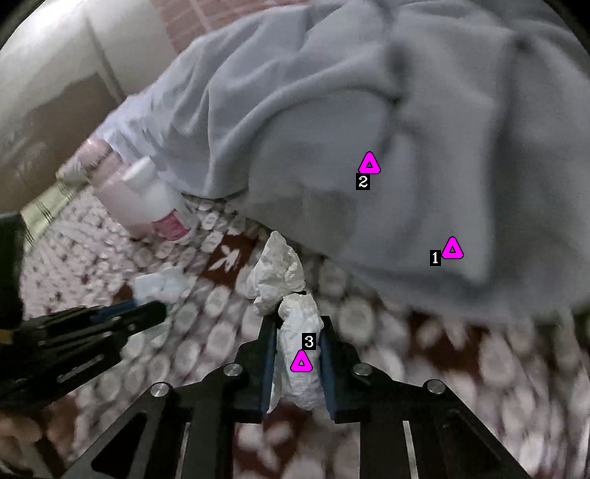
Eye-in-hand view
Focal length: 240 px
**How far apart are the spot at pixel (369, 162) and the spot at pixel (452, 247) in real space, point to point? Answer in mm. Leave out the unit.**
57

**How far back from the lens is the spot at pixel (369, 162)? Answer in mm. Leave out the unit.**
107

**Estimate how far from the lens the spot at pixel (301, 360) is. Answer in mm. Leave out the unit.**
91

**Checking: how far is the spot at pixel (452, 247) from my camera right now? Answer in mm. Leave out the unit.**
98

